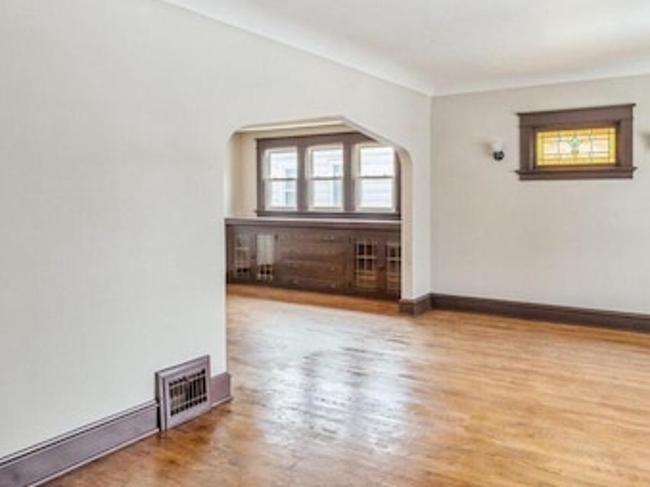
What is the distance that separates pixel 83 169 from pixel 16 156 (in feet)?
1.09

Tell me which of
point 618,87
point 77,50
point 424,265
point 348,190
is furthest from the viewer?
point 348,190

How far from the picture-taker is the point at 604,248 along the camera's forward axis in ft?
17.9

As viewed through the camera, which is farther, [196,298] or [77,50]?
[196,298]

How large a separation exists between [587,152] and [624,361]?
2.12 metres

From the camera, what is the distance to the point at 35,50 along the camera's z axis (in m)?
2.64

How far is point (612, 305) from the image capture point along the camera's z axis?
216 inches

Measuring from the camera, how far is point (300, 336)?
5.49 m

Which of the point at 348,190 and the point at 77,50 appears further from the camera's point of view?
the point at 348,190

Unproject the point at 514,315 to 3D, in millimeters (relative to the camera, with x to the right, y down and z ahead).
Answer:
(2018, 743, 6032)

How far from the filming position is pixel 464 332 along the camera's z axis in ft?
17.9

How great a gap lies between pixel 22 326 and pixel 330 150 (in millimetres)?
5884

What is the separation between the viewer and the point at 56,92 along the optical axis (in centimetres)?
274

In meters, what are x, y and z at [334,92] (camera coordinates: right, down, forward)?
(0.09, -1.28, 4.70)

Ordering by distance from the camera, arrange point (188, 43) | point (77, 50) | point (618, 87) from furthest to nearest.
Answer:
point (618, 87) → point (188, 43) → point (77, 50)

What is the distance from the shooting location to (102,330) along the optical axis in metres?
3.05

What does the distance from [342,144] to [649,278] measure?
4265 millimetres

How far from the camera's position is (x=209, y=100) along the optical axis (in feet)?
11.6

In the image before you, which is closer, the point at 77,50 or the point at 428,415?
the point at 77,50

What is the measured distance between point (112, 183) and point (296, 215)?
5476mm

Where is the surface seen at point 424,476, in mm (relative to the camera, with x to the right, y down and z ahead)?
(478, 1090, 2788)

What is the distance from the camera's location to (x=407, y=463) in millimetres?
2925

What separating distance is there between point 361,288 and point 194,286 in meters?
4.07
